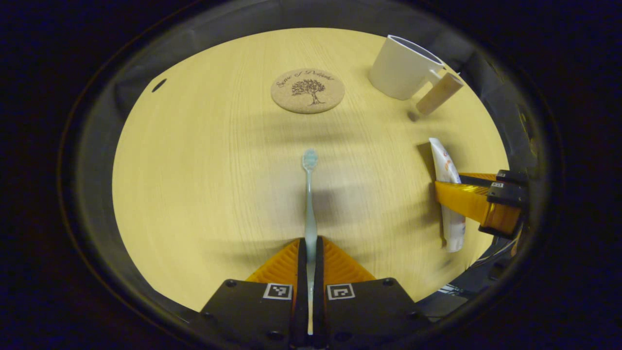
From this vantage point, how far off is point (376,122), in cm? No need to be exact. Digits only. 16
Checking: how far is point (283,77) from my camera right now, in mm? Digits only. 154
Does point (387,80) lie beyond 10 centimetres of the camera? Yes.
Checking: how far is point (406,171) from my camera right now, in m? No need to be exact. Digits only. 0.15
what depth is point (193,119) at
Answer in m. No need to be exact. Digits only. 0.15
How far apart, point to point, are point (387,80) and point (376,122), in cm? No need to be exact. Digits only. 7
